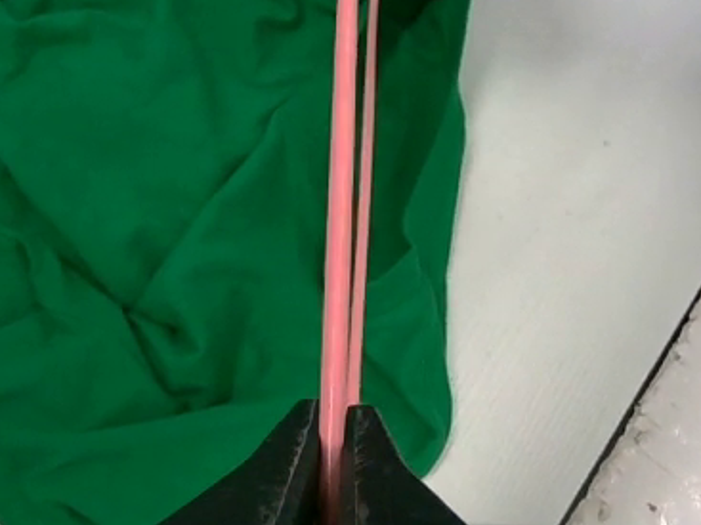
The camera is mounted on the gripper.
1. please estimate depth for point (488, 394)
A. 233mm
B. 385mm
B. 385mm
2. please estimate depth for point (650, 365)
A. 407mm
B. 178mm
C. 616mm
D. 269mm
A. 407mm
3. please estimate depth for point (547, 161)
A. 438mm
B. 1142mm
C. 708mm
A. 438mm
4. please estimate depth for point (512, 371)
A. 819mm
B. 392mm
B. 392mm
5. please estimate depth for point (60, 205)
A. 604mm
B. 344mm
B. 344mm
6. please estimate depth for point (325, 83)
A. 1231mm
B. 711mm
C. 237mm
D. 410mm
D. 410mm
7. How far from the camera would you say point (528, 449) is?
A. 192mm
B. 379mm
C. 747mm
B. 379mm
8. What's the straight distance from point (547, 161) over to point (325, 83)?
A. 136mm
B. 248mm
A. 136mm
